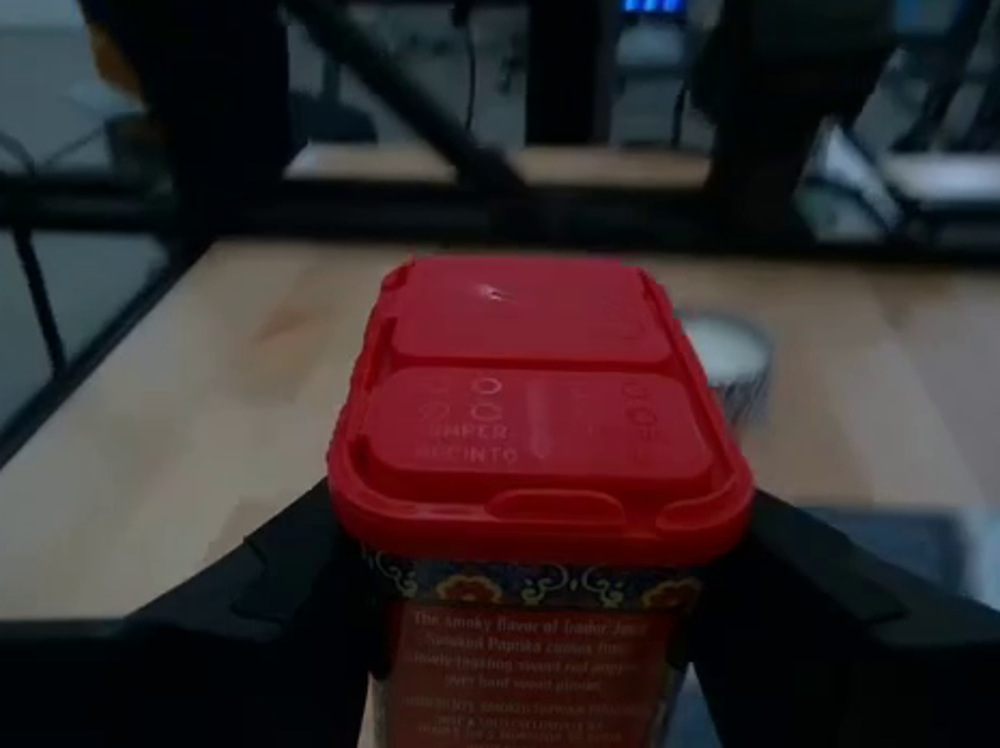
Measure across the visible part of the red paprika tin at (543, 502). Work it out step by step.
True span ≈ 4.2 cm
Opposite edges: (334, 502), (749, 502)
Span in the image = 749 - 334 = 415 px
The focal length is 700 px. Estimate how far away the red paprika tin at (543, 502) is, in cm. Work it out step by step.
Distance from the camera = focal length * true span / span in the image = 700 * 4.2 / 415 = 7.1 cm
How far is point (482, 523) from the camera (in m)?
0.069
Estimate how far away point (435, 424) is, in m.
0.076
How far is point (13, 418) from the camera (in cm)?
34.0
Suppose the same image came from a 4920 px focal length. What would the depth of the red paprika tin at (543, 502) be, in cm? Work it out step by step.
Distance from the camera = focal length * true span / span in the image = 4920 * 4.2 / 415 = 49.8 cm
